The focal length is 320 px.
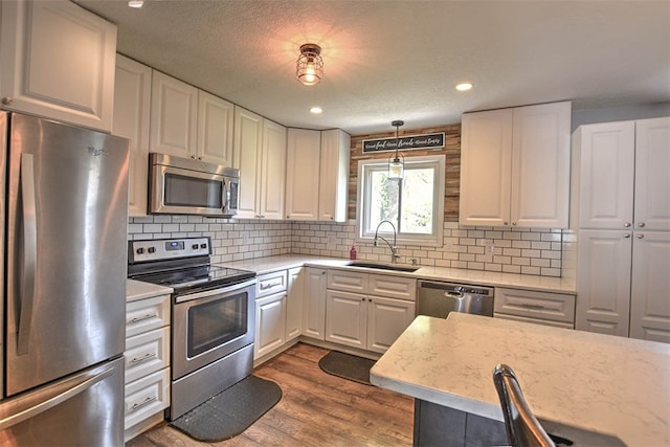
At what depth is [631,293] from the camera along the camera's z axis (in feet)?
7.07

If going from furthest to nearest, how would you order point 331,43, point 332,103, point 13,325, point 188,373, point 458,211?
point 458,211 → point 332,103 → point 188,373 → point 331,43 → point 13,325

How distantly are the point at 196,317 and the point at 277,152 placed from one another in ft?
6.43

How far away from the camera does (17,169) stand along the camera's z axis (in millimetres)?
1282

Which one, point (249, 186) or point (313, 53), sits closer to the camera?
point (313, 53)

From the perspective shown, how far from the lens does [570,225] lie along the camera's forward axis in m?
2.59

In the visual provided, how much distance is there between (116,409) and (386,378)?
156 centimetres

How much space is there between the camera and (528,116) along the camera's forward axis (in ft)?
8.81

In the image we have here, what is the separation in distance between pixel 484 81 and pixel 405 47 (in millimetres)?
775

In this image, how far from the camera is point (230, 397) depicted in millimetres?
2357

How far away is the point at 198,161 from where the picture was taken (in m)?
2.50

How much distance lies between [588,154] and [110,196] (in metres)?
3.07

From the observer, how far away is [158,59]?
2.08m

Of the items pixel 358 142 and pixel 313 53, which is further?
pixel 358 142

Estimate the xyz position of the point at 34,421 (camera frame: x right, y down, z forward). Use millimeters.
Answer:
(-1270, 835, 1344)

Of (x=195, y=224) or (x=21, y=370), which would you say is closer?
(x=21, y=370)

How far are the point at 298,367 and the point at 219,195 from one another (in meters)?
1.69

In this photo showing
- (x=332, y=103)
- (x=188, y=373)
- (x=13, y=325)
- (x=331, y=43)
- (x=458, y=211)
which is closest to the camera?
(x=13, y=325)

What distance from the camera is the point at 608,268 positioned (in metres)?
2.23

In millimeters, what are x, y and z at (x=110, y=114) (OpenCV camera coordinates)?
(-1217, -590, 1726)

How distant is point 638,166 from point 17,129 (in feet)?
11.3

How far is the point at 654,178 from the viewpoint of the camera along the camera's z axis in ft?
6.91

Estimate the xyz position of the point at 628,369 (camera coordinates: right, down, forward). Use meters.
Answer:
(0.95, 0.47, 1.03)
